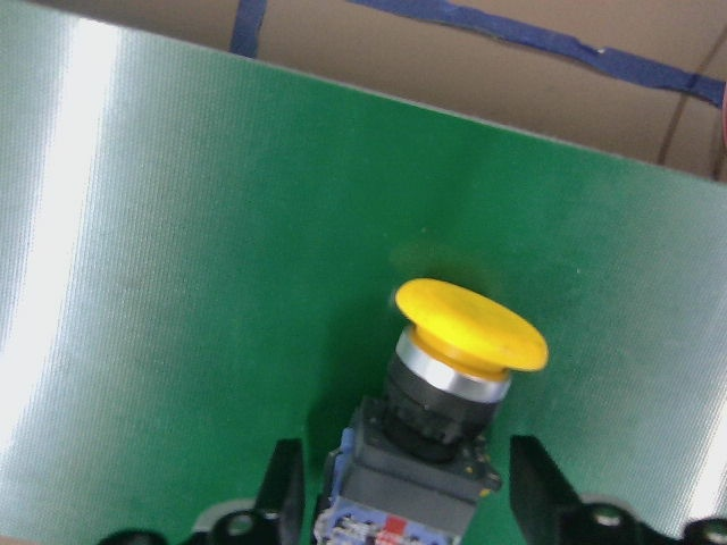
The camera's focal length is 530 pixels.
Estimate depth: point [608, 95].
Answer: 203mm.
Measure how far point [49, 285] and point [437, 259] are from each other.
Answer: 105mm.
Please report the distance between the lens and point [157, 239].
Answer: 141mm.
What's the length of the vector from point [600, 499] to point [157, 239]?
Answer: 149mm.
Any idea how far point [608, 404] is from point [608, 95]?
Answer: 120mm.
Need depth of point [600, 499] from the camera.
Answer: 159mm.
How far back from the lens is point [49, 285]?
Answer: 143mm.
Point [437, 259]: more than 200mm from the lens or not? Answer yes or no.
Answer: No.
